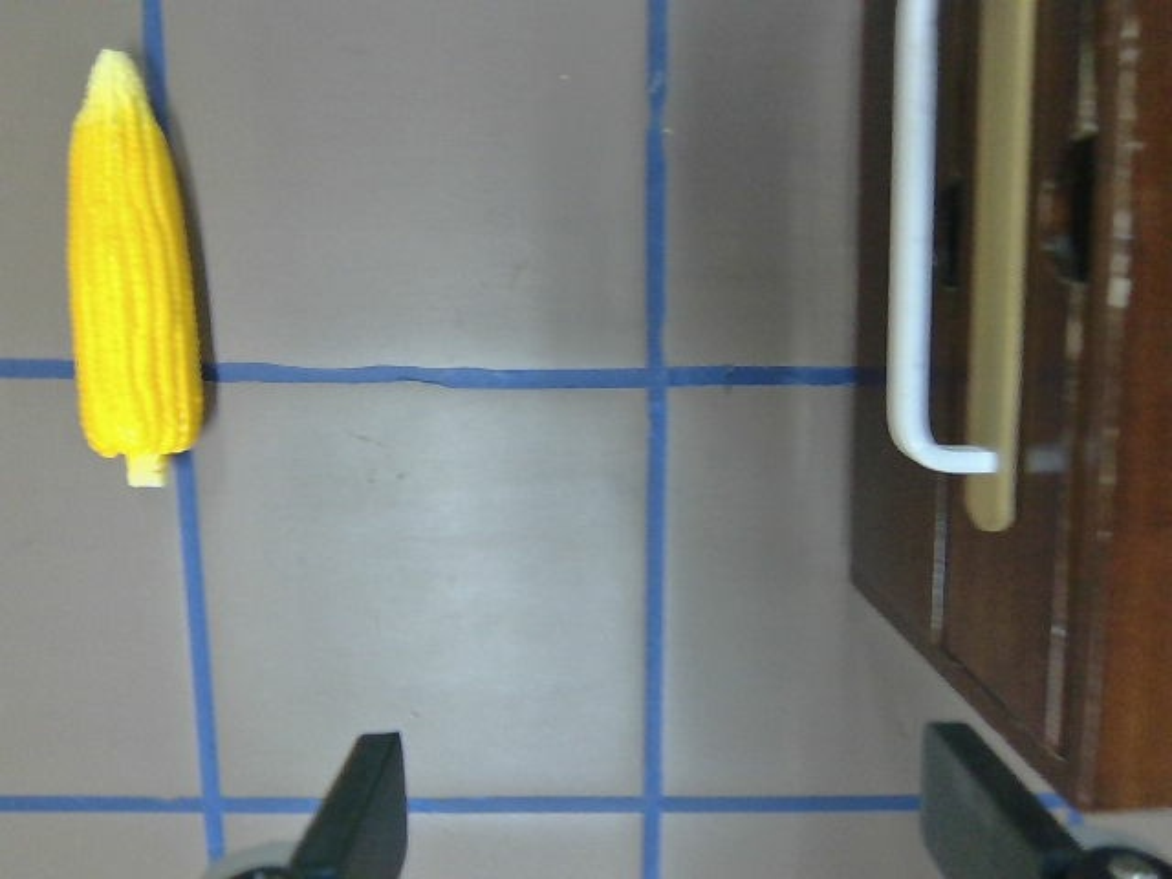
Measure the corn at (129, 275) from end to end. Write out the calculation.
Real size ~ 18.9 cm
Opposite edges: (109, 50), (148, 485)
Size in the image = sqrt((148 - 109)**2 + (485 - 50)**2) = 437 px
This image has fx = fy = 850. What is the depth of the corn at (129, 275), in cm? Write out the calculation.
Depth = focal length * real size / size in the image = 850 * 18.9 / 437 = 36.8 cm
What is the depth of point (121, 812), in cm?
44.8
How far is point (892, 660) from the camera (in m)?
0.44
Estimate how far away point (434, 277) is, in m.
0.40
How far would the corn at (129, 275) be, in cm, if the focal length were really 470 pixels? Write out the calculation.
Depth = focal length * real size / size in the image = 470 * 18.9 / 437 = 20.3 cm
